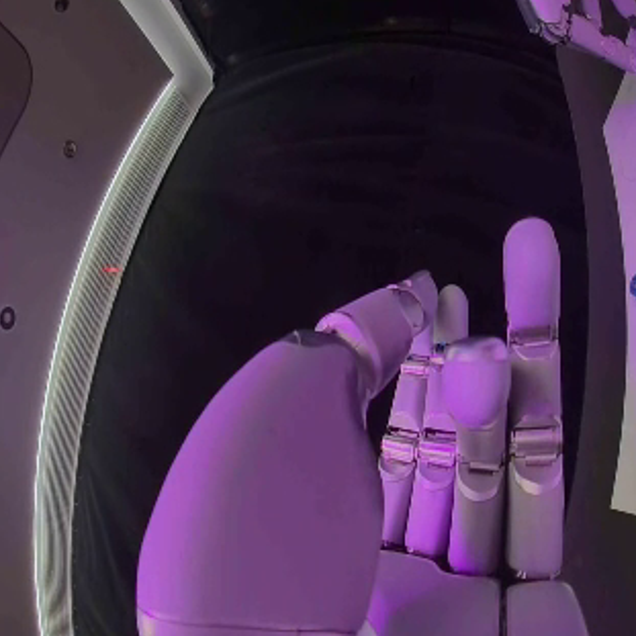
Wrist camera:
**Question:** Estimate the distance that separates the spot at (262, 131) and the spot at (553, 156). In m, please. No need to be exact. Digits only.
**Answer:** 1.03

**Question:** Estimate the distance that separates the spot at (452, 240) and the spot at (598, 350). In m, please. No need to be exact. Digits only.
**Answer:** 0.40

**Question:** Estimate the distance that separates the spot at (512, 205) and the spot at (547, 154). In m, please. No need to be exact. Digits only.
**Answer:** 0.19

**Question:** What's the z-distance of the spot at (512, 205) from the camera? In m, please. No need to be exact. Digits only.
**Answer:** 0.56

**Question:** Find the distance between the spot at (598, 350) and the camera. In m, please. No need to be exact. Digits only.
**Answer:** 0.23

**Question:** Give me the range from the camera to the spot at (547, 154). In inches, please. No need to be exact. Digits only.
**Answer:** 21

